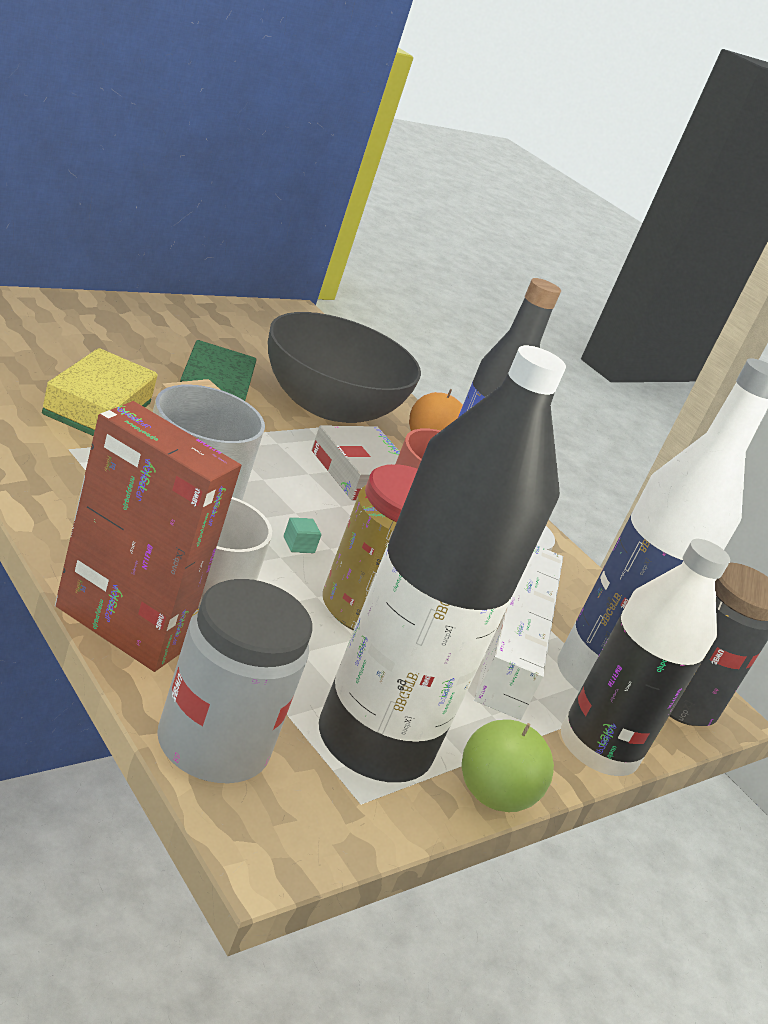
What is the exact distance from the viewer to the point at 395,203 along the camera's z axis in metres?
4.956

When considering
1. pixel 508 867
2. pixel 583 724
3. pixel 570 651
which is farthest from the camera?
pixel 508 867

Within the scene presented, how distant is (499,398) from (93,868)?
120.9 centimetres

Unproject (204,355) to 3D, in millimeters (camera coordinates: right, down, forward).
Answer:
(-186, -163, 1205)

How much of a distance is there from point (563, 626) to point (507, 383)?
40.7cm

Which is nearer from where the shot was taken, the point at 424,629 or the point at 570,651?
the point at 424,629

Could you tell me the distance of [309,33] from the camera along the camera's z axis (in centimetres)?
127.3

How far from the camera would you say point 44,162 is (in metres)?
1.191

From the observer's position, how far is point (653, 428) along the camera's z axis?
3749mm

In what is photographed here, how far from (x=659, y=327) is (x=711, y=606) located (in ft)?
10.709

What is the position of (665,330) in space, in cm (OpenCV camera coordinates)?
(96.3, -62.1, 396.8)

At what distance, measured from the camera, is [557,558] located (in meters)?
1.043

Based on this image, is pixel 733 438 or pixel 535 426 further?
pixel 733 438

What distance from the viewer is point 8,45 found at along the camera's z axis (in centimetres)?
110.3

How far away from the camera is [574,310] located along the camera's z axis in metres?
4.519

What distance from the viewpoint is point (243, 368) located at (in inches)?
47.62

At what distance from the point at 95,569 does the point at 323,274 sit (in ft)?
2.530

